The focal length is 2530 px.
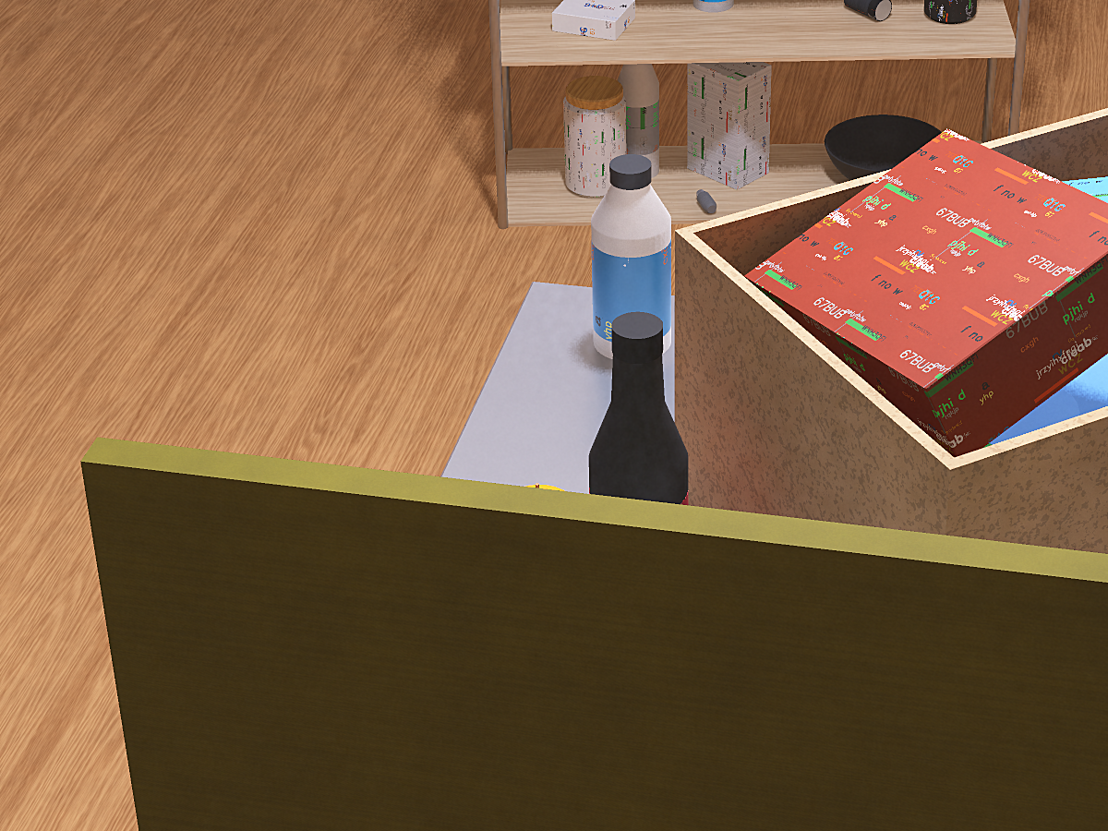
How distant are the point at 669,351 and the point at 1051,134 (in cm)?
34.2

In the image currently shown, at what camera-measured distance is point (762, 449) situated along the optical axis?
155.8 centimetres

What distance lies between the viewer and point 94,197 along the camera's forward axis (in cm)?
360.4

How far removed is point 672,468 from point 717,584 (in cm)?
40.2

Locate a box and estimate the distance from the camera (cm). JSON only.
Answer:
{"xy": [955, 288], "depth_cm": 147.8}

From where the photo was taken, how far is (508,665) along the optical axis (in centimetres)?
115.5

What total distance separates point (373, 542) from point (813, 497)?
44.7 cm

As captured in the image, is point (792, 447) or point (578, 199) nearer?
point (792, 447)

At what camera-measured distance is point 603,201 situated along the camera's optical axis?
1822mm

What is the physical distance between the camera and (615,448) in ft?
4.91

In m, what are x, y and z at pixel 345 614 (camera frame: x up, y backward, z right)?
(-0.091, -1.161, -0.096)

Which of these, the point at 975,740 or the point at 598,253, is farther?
the point at 598,253

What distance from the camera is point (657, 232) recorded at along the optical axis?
5.953 ft

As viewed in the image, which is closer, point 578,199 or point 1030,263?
point 1030,263

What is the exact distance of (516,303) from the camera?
333.1 centimetres

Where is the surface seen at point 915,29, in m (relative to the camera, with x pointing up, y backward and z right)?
(0.521, -3.416, 0.488)

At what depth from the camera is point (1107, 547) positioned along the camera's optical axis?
1454 mm

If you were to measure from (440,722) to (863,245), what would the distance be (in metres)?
0.51
